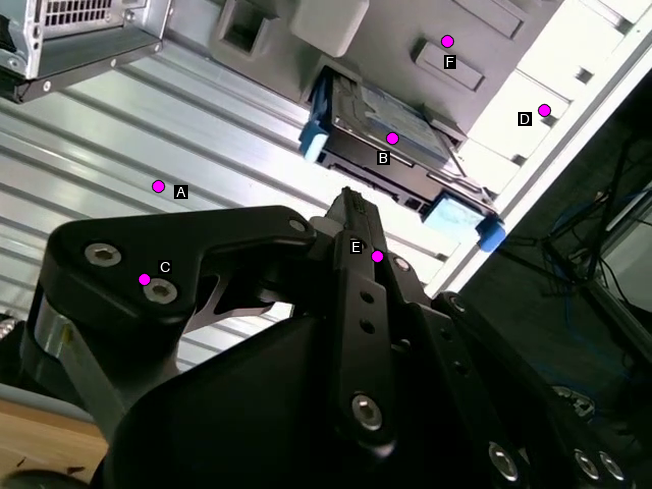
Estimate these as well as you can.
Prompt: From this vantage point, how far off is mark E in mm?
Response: 133

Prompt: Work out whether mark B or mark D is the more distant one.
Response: mark D

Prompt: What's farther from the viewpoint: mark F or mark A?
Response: mark A

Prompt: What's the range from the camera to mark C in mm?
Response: 77

